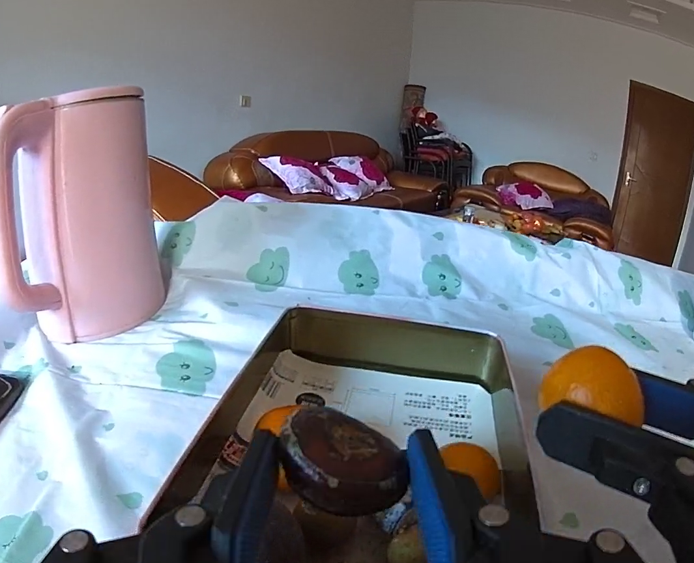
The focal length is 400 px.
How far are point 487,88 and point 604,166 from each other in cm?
157.6

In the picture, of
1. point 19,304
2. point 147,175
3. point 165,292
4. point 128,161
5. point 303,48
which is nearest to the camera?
point 19,304

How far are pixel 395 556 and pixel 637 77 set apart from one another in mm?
4934

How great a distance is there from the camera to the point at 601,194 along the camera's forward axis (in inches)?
136.32

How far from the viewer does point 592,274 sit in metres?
0.446

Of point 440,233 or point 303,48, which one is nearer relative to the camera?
point 440,233

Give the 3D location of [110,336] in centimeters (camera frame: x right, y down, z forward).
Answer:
(-20.8, 4.2, 30.3)

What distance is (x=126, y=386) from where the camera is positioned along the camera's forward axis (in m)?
0.240

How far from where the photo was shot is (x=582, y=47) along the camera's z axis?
10.833 feet

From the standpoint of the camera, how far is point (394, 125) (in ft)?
14.918

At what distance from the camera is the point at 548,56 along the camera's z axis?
3.559m

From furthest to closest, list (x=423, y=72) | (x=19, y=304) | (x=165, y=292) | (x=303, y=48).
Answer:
(x=423, y=72) > (x=303, y=48) > (x=165, y=292) > (x=19, y=304)

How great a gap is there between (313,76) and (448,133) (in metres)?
1.938

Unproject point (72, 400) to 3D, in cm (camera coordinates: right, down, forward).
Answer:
(-18.8, 7.4, 21.5)

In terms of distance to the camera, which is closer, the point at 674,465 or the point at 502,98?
the point at 674,465

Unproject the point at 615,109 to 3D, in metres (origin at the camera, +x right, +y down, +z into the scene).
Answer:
(2.882, -2.008, 3.331)

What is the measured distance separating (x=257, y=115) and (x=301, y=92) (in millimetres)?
545

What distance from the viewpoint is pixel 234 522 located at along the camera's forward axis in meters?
0.069

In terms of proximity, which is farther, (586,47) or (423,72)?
(423,72)

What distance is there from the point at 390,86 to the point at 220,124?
2420 millimetres

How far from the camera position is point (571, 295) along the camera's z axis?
0.438 meters

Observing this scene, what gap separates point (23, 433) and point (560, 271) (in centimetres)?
55.3

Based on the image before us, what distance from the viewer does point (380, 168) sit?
3.695 meters
